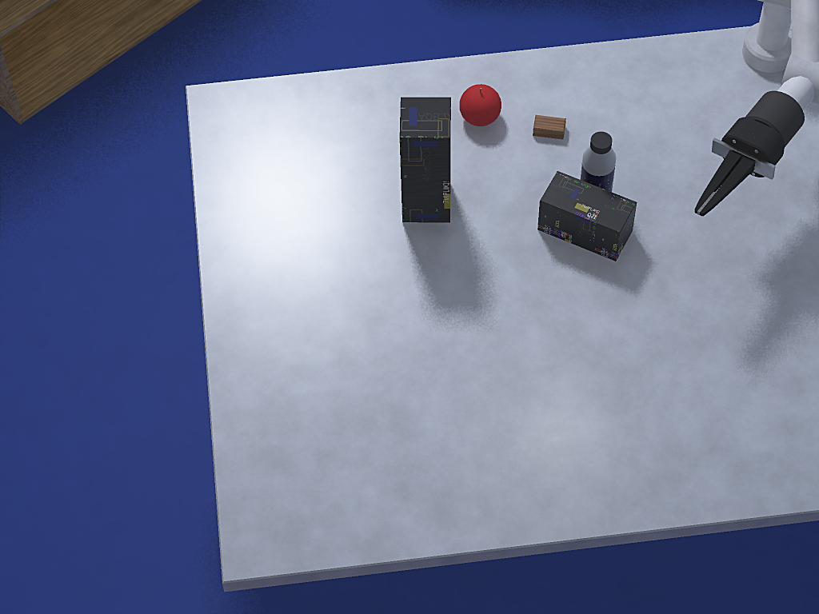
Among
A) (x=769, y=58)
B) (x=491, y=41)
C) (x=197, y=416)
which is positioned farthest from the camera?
(x=491, y=41)

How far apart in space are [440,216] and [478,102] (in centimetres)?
19.0

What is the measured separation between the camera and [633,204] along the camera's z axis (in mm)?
2560

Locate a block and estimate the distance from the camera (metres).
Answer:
[549,127], 2.701 metres

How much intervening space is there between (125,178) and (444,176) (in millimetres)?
1176

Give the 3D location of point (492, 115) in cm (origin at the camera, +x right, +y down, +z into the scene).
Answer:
(12.2, -28.2, 269.5)

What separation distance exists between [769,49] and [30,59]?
162.1cm

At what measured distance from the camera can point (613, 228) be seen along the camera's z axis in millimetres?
2539

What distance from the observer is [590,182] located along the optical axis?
2599 millimetres

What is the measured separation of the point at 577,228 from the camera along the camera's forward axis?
2.576 m

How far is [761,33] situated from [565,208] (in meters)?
0.450

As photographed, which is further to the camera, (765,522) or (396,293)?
(396,293)

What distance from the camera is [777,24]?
2.705m

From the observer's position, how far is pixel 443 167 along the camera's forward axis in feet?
8.283

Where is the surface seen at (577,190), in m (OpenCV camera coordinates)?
(0.237, -0.164, 2.574)

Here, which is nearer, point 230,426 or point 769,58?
point 230,426

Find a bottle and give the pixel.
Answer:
[599,161]

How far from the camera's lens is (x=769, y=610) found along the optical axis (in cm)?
304.7

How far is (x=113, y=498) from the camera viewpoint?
3.178m
